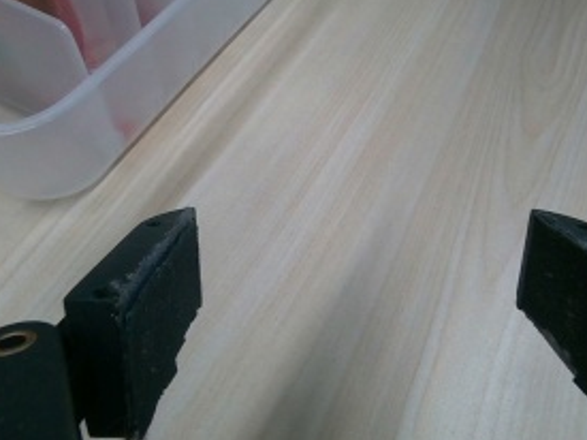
Prompt: From this vantage point, how far off is the spot at [16, 20]? Round it.
Response: 0.14m

Prompt: camera-to-spot at [415, 99] minus camera-to-spot at [564, 306]? Round it.
Response: 0.15m

Prompt: Is the spot at [316, 110] at less than 0.5m from the camera?
Response: Yes

Prompt: depth from camera for the spot at [334, 116]
Round it.
Response: 0.21m

Prompt: closer one? the spot at [524, 191] / the spot at [90, 265]
Response: The spot at [90, 265]

Prompt: how far is it the spot at [524, 191] to the spot at [316, 110]
Round it.
Response: 0.10m

Prompt: Distance between the spot at [415, 99] and the spot at [334, 116] please
Round it.
Response: 0.04m

